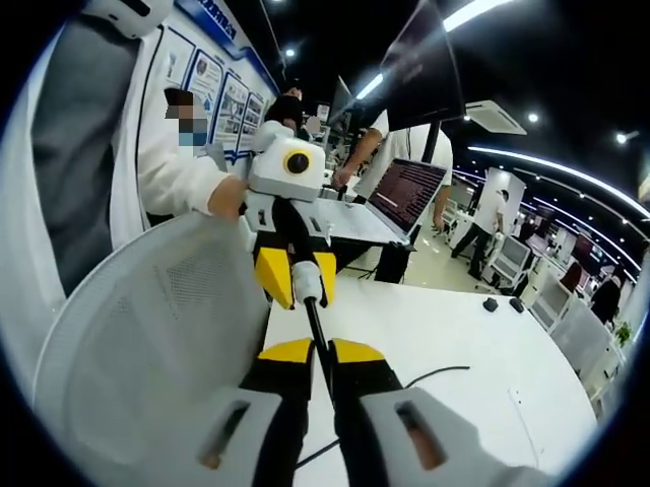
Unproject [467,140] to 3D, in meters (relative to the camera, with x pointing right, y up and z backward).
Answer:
(3.499, 2.590, -3.957)

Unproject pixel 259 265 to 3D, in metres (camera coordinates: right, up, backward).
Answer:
(-0.052, -0.016, -0.164)

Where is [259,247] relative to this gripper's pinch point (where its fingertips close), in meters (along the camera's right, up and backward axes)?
(-0.057, 0.060, -0.040)

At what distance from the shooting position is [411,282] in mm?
2355

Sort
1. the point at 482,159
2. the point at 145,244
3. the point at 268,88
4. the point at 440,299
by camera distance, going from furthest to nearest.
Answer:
the point at 482,159 → the point at 268,88 → the point at 440,299 → the point at 145,244

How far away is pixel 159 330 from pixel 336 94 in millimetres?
1432

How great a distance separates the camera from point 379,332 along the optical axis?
44.1 centimetres

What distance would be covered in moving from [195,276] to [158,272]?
0.06 metres

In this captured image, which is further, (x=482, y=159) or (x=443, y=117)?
(x=482, y=159)

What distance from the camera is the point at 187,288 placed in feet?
0.75

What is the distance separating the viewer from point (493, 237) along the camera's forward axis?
2.83 meters

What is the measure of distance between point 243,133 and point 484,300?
3.53 meters

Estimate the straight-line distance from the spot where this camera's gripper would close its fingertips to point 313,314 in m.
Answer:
0.02

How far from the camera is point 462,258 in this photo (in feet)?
11.93

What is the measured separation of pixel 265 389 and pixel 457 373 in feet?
1.59

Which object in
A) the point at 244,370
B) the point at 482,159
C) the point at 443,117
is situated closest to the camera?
the point at 244,370

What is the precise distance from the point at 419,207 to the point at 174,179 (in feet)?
1.87

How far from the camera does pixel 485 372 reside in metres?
0.34

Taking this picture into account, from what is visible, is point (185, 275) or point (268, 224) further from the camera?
point (185, 275)

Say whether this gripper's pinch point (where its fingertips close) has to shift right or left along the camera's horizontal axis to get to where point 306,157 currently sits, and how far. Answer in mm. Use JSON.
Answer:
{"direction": "left", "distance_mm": 24}

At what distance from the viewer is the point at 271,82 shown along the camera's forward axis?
9.681ft

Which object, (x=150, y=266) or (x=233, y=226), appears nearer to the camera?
(x=150, y=266)

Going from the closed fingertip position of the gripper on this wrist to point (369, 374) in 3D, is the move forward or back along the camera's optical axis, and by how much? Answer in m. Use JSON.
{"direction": "back", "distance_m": 0.054}

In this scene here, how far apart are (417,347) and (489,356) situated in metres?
0.25

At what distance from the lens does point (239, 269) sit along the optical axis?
35.0 centimetres

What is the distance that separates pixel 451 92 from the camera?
0.32 metres

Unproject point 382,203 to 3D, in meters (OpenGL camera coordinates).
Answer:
(0.201, 0.150, -0.734)
